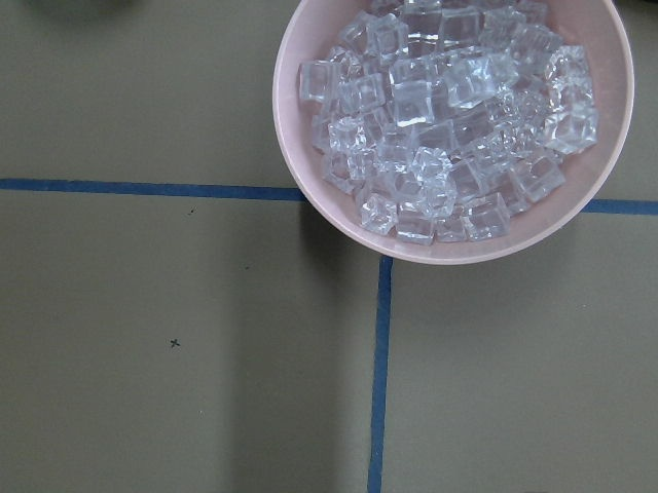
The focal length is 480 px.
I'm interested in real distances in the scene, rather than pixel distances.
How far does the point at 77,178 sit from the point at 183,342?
0.545ft

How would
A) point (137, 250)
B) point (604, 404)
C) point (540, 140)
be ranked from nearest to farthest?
1. point (540, 140)
2. point (604, 404)
3. point (137, 250)

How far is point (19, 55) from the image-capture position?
411 mm

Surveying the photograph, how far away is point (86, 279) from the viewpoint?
0.398 metres

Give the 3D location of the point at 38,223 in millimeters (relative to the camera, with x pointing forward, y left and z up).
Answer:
(404, 249, 18)

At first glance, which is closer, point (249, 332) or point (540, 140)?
point (540, 140)

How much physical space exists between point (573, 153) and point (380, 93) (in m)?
0.126

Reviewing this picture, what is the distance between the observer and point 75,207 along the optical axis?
1.315 ft

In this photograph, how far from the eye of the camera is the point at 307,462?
37.1 cm

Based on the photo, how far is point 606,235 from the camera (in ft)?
1.153

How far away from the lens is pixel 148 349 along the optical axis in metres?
0.390

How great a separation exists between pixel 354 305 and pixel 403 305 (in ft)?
0.125

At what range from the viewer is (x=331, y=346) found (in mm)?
372

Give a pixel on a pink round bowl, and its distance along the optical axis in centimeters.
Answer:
(308,155), 31.5 centimeters

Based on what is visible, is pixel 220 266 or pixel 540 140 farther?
pixel 220 266

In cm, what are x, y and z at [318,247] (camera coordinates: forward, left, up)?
(37.6, 1.0, -0.2)

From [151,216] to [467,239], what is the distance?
0.826 feet

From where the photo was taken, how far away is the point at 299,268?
377 millimetres
